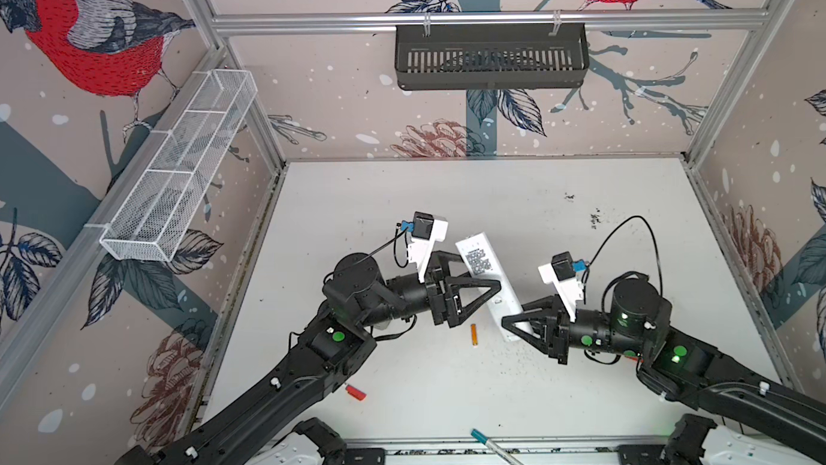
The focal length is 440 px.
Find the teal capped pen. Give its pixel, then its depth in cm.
(473, 432), 78.7 cm
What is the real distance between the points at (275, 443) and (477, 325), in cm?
43.8
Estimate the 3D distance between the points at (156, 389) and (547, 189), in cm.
95.7
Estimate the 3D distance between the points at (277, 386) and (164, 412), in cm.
50.6
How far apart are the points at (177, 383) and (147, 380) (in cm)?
8.9
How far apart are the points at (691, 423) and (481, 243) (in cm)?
43.2
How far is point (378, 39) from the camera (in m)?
1.035
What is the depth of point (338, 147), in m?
1.271
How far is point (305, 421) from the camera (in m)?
0.675
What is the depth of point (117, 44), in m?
0.739
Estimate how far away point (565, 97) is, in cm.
116.1
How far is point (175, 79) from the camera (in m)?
0.885
